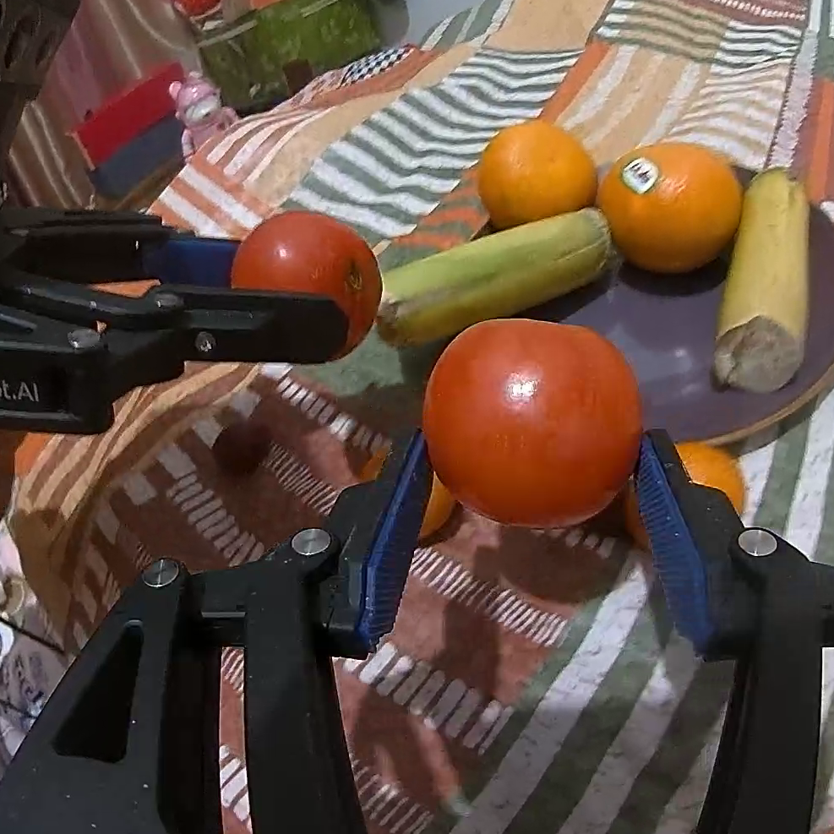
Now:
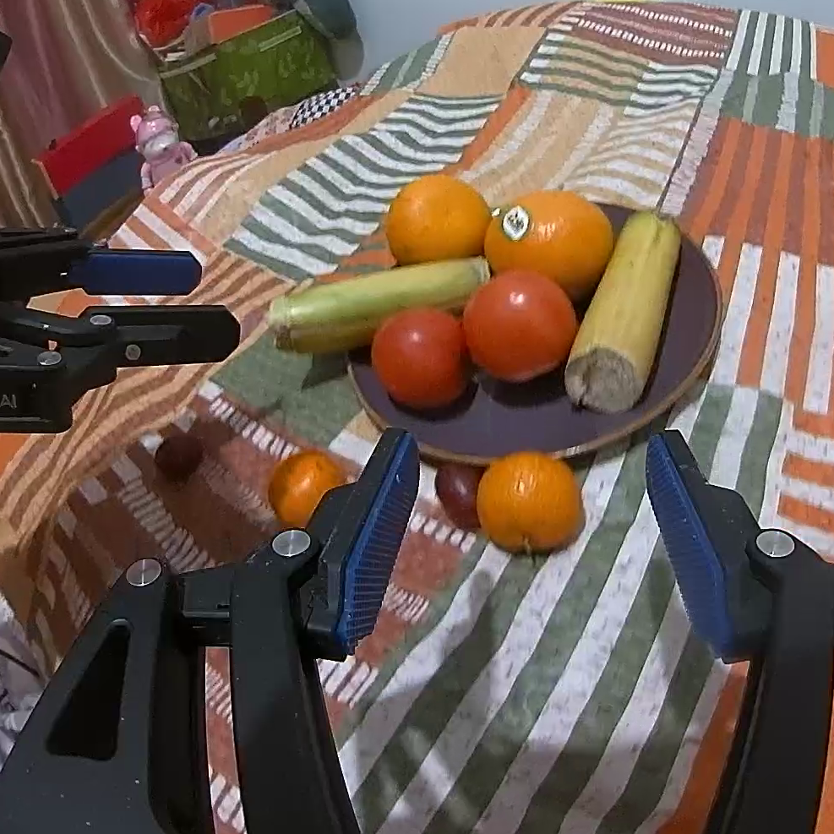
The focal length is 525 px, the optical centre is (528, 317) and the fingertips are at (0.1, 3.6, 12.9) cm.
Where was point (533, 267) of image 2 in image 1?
[661, 225]
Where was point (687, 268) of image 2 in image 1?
[819, 233]
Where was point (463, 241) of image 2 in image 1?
[569, 195]
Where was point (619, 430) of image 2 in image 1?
[775, 413]
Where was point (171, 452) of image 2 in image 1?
[231, 442]
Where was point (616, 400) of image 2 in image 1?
[767, 379]
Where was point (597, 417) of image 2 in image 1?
[746, 399]
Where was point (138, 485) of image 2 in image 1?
[191, 481]
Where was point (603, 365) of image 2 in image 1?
[760, 338]
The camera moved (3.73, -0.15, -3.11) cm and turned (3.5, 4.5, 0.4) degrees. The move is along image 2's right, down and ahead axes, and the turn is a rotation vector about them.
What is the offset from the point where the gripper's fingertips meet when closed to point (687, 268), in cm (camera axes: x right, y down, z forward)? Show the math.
In image 1: (819, 233)
Lens distortion: too large to triangulate
Depth by eye ~ 26.5 cm
Right of the camera ~ 8.3 cm
Down from the camera ~ -2.6 cm
Offset = (right, down, depth) - fingertips = (8.3, -2.6, 26.5) - (0.1, 3.6, 12.9) = (8.2, -6.2, 13.6) cm
Would the fingertips close on that exact spot? no
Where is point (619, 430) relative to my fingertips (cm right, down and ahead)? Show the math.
In image 1: (775, 413)
Lens distortion: too large to triangulate
Depth by eye ~ 19.9 cm
Right of the camera ~ 3.6 cm
Down from the camera ~ 4.4 cm
Offset = (right, down, depth) - fingertips = (3.6, 4.4, 19.9) - (0.1, 3.6, 12.9) = (3.5, 0.8, 7.0) cm
Would the fingertips close on that exact spot? no
